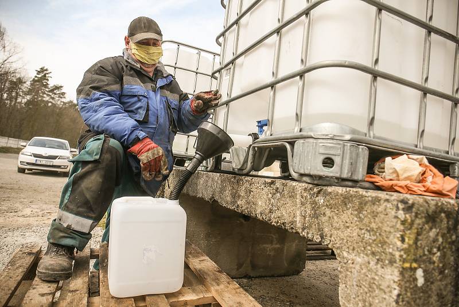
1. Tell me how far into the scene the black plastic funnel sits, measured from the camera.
154 centimetres
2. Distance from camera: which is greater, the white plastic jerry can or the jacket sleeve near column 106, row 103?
The jacket sleeve
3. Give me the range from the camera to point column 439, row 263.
96 centimetres
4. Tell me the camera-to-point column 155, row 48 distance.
192 centimetres
